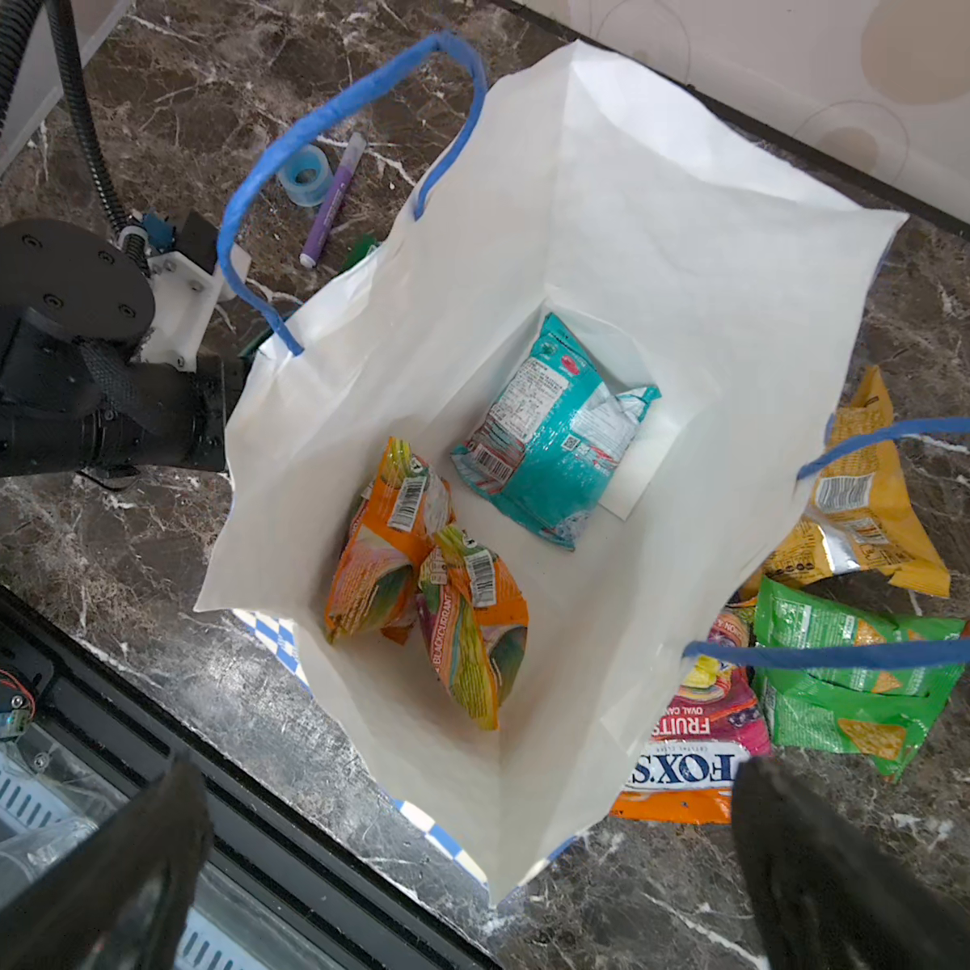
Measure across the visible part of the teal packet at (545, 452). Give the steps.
Actual size ≈ 13.3 cm
Edges: (503, 513), (600, 374)
Apparent size = √((600 − 503)² + (513 − 374)²) = 169 px
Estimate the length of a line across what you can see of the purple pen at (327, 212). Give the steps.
Actual size ≈ 14.1 cm
Edges: (305, 266), (361, 134)
Apparent size = √((361 − 305)² + (266 − 134)²) = 143 px
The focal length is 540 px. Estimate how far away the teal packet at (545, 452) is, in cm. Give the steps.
Depth = focal length × actual size / apparent size = 540 × 13.3 / 169 = 42.5 cm
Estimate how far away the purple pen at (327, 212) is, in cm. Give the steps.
Depth = focal length × actual size / apparent size = 540 × 14.1 / 143 = 53.2 cm
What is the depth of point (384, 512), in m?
0.351
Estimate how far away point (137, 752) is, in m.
0.448
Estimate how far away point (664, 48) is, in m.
0.548
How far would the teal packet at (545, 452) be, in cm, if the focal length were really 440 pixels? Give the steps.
Depth = focal length × actual size / apparent size = 440 × 13.3 / 169 = 34.6 cm
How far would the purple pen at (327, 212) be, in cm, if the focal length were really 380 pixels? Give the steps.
Depth = focal length × actual size / apparent size = 380 × 14.1 / 143 = 37.5 cm
